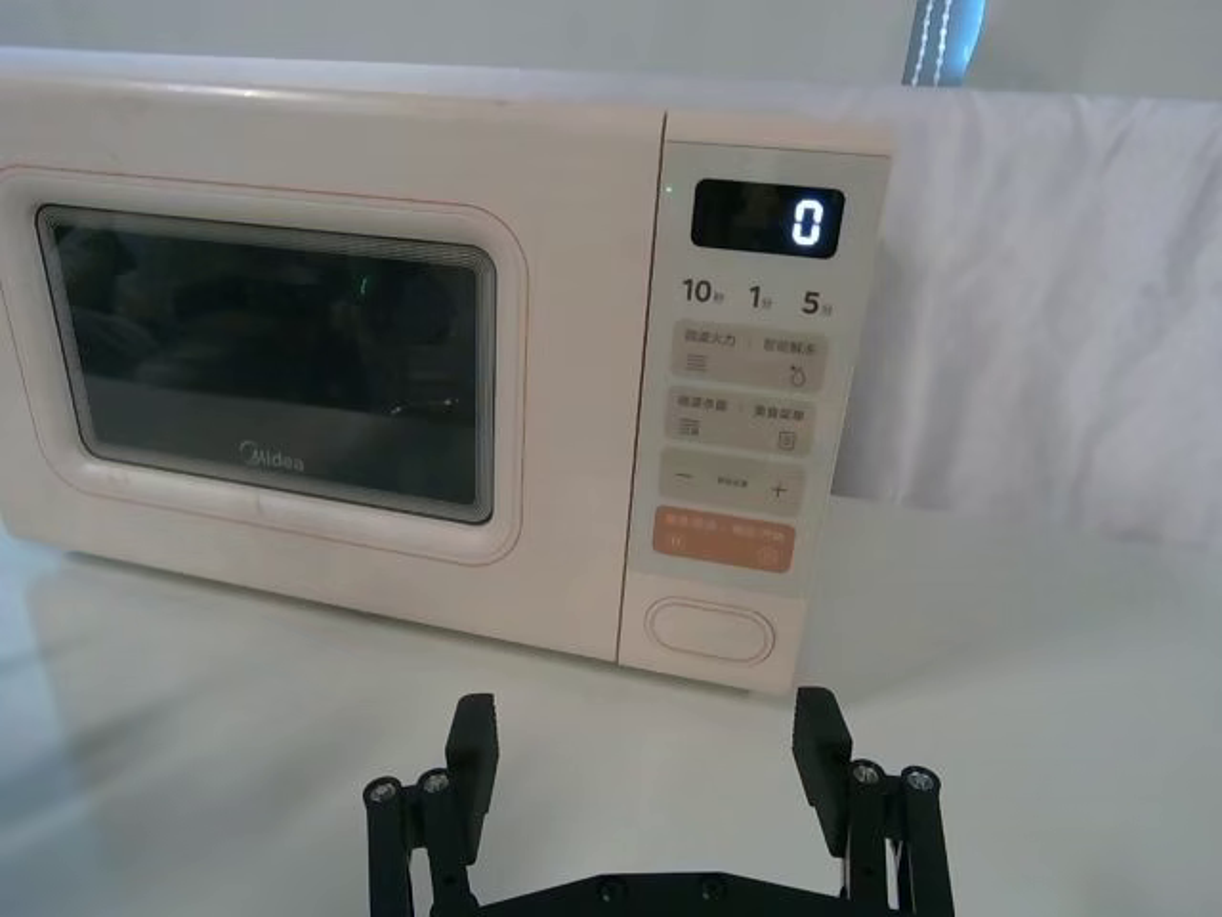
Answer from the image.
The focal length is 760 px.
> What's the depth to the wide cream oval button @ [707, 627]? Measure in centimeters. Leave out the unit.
33.6
